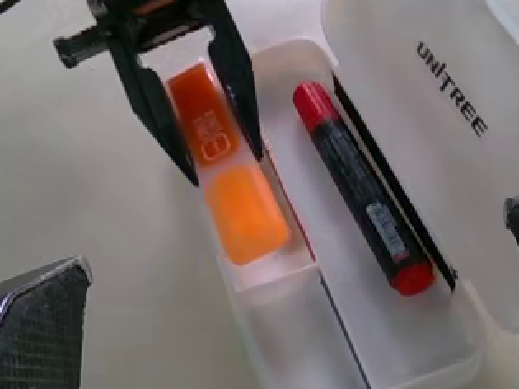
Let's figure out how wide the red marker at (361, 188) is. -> approx. 1.8cm
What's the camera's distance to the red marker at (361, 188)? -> approx. 28.2cm
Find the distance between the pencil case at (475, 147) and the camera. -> approx. 23.2cm
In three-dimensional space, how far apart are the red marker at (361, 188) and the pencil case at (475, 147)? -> approx. 6.0cm
